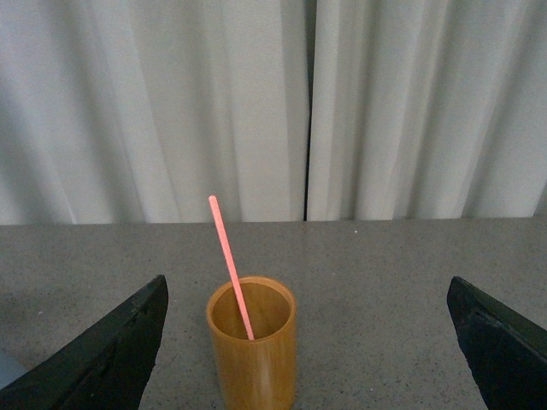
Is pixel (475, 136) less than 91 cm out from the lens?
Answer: yes
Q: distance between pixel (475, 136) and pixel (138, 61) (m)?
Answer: Straight line: 0.563 m.
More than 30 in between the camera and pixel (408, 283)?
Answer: no
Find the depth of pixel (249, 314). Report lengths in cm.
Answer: Depth: 35.0 cm.
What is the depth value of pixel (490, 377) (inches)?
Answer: It's about 3.3 in away.
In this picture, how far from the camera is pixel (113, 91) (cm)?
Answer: Roughly 55.0 cm.
